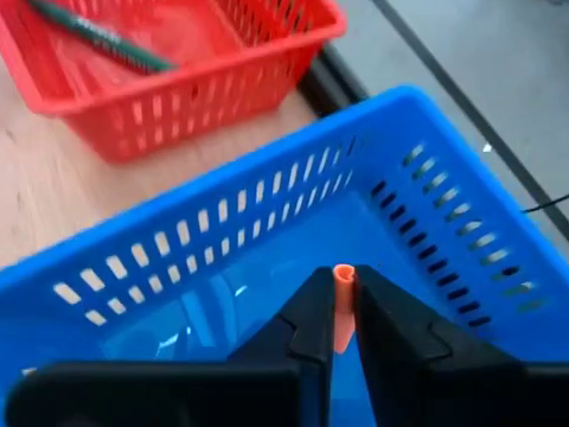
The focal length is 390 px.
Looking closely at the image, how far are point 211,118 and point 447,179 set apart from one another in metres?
0.099

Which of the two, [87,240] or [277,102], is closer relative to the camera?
[87,240]

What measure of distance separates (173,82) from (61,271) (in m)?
0.065

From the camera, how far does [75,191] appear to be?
0.162m

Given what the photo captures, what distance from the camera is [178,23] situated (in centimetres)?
20.5

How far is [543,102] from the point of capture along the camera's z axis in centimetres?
153.4

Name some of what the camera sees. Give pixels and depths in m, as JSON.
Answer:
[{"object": "small orange-pink eraser", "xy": [344, 281], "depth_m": 0.100}, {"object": "blue bin", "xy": [433, 239], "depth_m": 0.157}, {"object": "dark stick", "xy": [102, 39], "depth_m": 0.186}]

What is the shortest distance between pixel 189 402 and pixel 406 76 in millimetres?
1565

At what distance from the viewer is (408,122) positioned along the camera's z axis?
0.468ft

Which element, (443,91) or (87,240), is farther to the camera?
(443,91)

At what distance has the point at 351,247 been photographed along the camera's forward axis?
17.0cm

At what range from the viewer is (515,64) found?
159.3 centimetres

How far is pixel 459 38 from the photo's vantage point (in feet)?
5.207

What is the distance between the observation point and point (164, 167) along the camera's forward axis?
0.569 feet

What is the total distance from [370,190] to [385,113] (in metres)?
0.044

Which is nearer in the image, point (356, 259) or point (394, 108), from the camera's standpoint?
point (394, 108)

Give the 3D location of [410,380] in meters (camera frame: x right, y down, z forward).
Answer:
(0.021, 0.027, 0.061)

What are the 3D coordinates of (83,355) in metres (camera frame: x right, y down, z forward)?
(-0.064, 0.045, 0.125)
